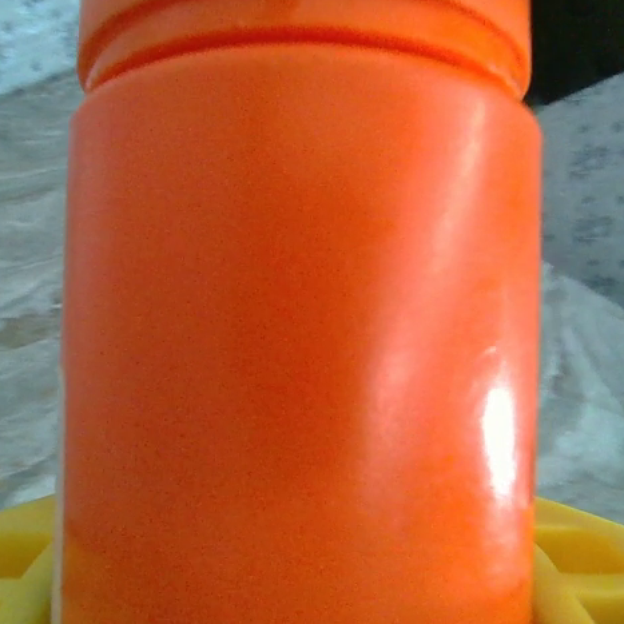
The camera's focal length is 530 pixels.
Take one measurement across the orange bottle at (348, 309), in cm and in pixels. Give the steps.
Real size ≈ 5.2 cm
Edges: (65, 306), (537, 311)
Size in the image = sqrt((537 - 65)^2 + (311 - 306)^2) = 472 px
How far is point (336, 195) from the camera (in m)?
0.048
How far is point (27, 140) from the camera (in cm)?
48.6
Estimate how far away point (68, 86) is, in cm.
55.9
